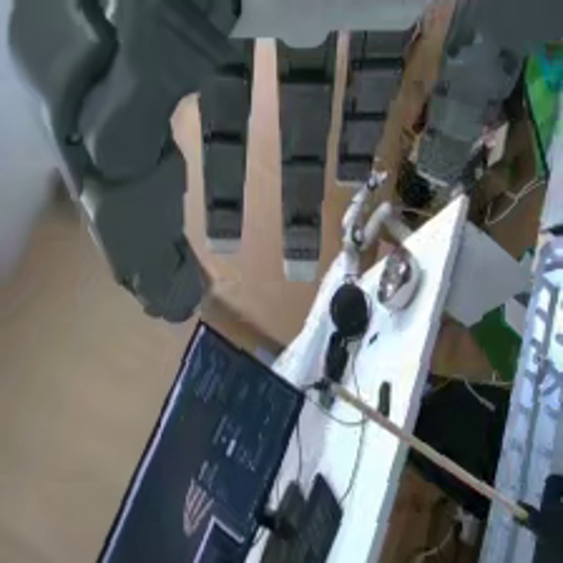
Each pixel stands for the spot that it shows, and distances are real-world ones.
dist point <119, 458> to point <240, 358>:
195 centimeters.
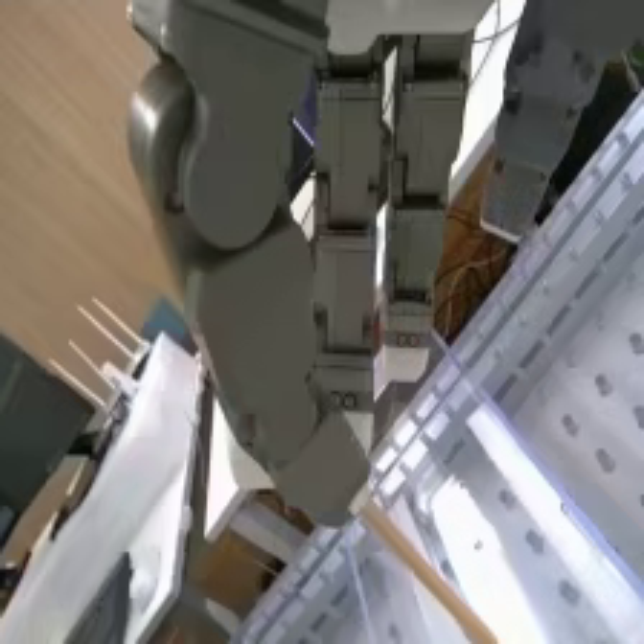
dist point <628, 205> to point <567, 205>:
4 centimeters.
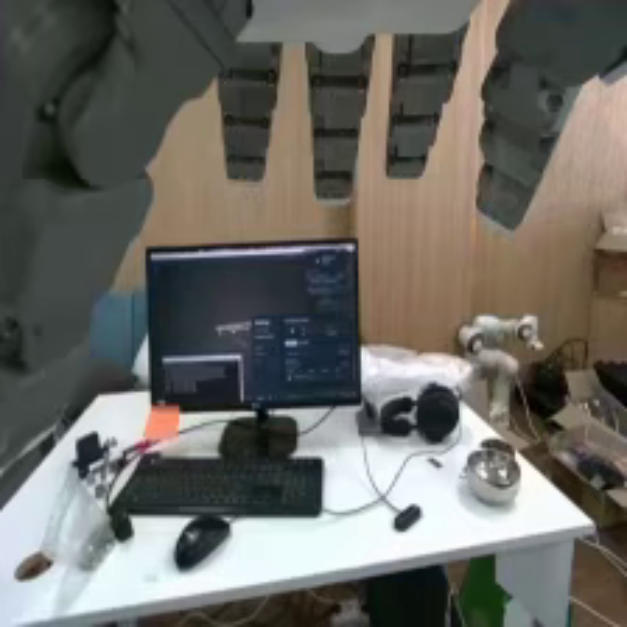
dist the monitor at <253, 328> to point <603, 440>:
205 centimeters.
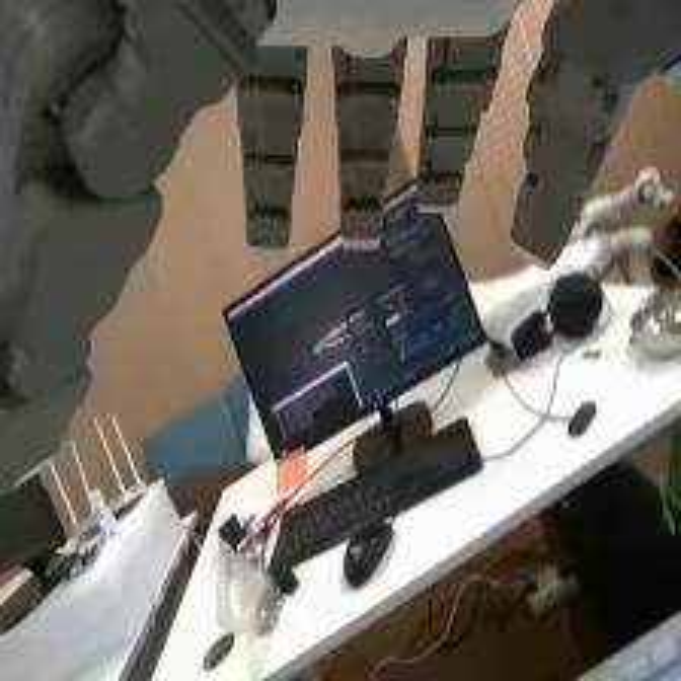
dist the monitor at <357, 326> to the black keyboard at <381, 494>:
30 centimeters.
